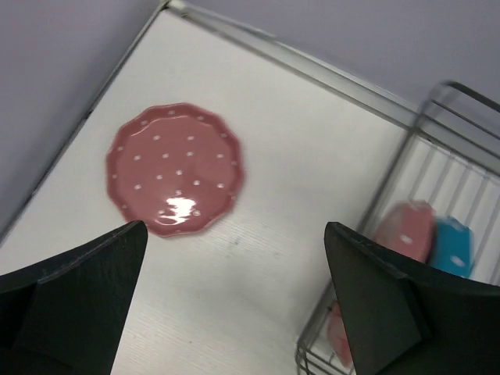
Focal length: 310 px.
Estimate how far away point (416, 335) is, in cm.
7.1
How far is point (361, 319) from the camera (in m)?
0.104
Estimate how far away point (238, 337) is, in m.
0.410
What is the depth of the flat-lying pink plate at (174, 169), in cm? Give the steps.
True size ≈ 19.2 cm
Edges: (107, 177), (241, 162)
Size in the image = sqrt((241 - 107)^2 + (177 - 162)^2) = 135 px
Depth = focal length * true size / size in the image = 310 * 19.2 / 135 = 44.1 cm
